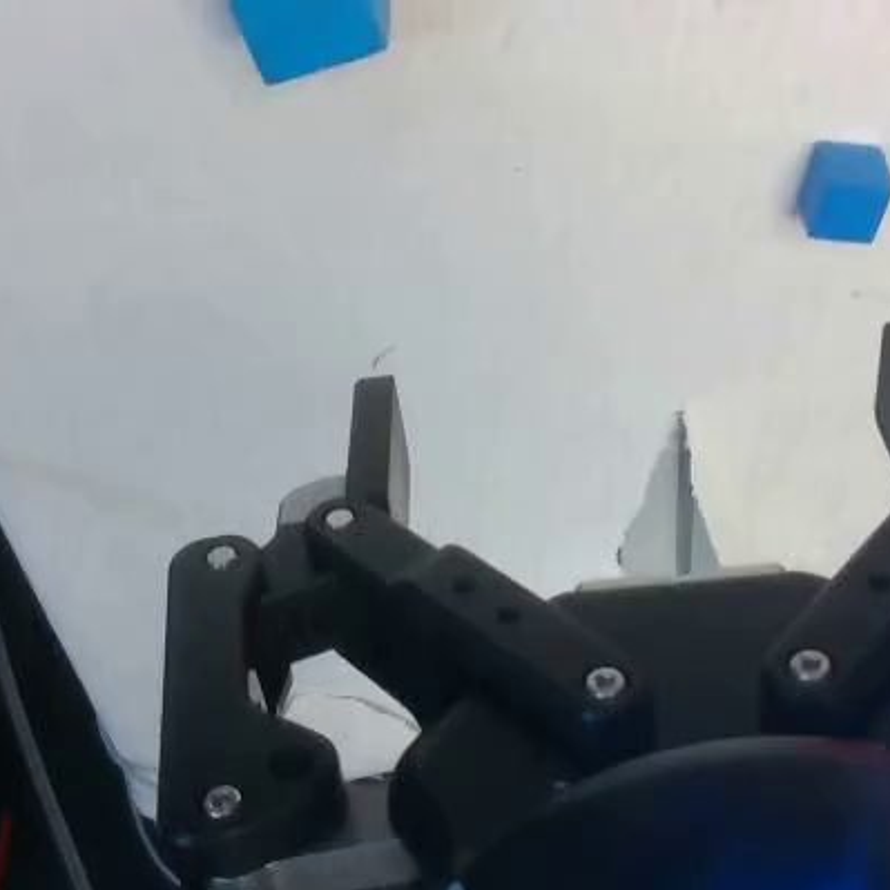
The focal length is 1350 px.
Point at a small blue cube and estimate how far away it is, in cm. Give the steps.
Position in the image: (848, 184)
Edge pixels: (842, 239), (850, 143)
Span in the image = √((850 - 842)² + (239 - 143)²) = 96 px
Real span ≈ 3.9 cm
Depth = focal length · real span / span in the image = 1350 · 3.9 / 96 = 54.8 cm
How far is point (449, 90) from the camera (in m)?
0.573
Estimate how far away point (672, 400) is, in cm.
69.3
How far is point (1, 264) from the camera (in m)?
0.650
